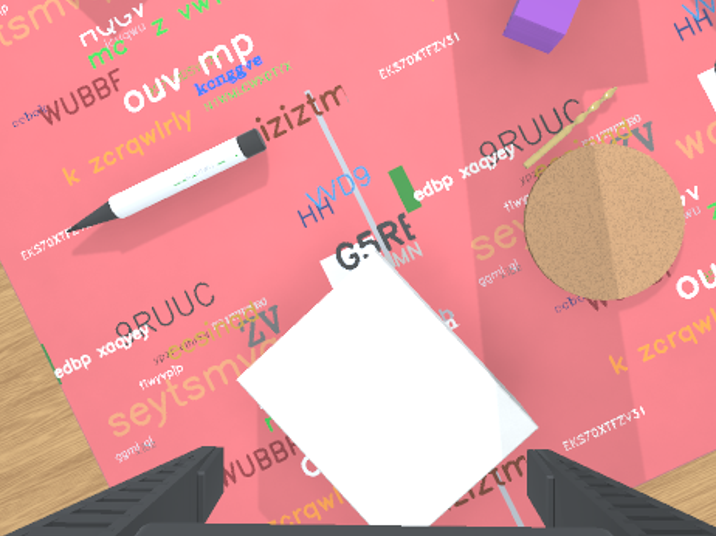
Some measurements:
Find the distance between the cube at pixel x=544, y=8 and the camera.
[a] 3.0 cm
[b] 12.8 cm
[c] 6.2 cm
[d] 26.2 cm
d
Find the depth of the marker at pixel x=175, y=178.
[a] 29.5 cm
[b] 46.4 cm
a
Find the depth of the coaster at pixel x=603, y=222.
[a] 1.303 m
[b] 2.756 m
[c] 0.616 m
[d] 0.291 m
d
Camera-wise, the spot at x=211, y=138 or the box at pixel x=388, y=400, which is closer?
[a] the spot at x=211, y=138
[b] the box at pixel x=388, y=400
b
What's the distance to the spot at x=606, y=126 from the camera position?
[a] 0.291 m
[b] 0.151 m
a
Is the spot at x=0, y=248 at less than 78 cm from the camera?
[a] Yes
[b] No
a
